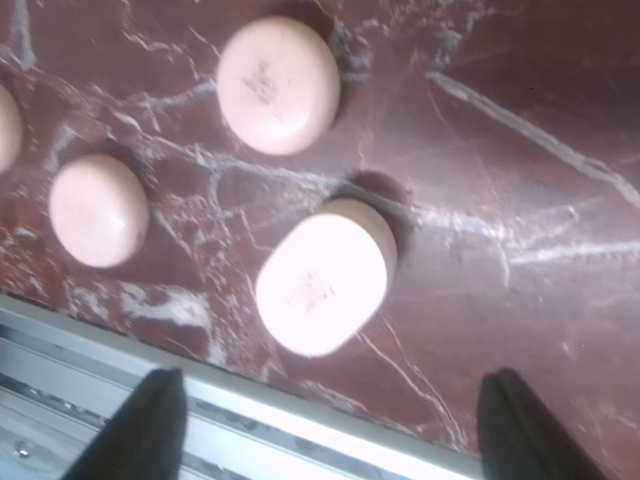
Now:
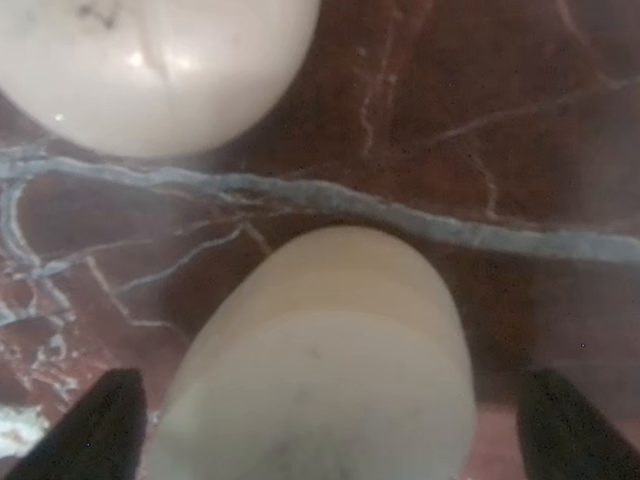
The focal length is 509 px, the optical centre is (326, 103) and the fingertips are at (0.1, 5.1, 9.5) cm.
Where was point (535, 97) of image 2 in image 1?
[429, 147]
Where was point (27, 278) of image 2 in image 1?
[213, 218]
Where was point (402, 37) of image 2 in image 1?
[375, 118]
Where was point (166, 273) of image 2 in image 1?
[272, 222]
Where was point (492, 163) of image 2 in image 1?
[413, 176]
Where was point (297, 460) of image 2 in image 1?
[314, 283]
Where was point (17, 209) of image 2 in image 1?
[216, 184]
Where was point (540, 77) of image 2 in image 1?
[431, 138]
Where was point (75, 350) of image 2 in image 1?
[228, 260]
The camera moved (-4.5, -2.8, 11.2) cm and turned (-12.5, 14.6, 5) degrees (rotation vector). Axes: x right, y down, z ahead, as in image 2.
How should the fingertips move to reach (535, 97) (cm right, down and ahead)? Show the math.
Same point in image 1: (429, 147)
Lens distortion: small
Corrected for the turn = (429, 147) rotated by (12.5, -14.6, -5) degrees = (296, 32)
Shift in x = 296 - 535 = -239 px
Pixels from centre = 296 - 326 = -30 px
Depth = (focal length × move right - pixels from centre × move ahead) / shift = (509 × (-4.5) - (-30) × 11.2) / (-239) = (-2290.5 - (-336)) / (-239) = -1954.5 / (-239) = 8.2 cm
Right of the camera = (x - centre x) × depth / focal length = (535 - 326) × 8.2 / 509 = 3.4 cm
Down from the camera = (y - centre y) × depth / focal length = (97 - 103) × 8.2 / 509 = -0.1 cm
Offset = (right, down, depth) - fingertips = (3.4, -0.1, 8.2) - (0.1, 5.1, 9.5) = (3.3, -5.2, -1.3) cm
If I closed now, would that point be between the fingertips? no
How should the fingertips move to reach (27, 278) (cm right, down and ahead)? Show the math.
Same point in image 1: (213, 218)
Lens distortion: small
Corrected for the turn = (213, 218) rotated by (12.5, -14.6, -5) degrees = (77, 126)
Shift in y = 126 - 278 = -152 px
Pixels from centre = 126 - 103 = 23 px
Depth = (focal length × move down - pixels from centre × move ahead) / shift = (509 × (-2.8) - 23 × 11.2) / (-152) = (-1425.2 - 257.6) / (-152) = -1682.8 / (-152) = 11.1 cm
Right of the camera ≈ -6.5 cm
Down from the camera ≈ 3.6 cm
Offset = (right, down, depth) - fingertips = (-6.5, 3.6, 11.1) - (0.1, 5.1, 9.5) = (-6.6, -1.5, 1.6) cm
If I closed now, would that point be between the fingertips? no
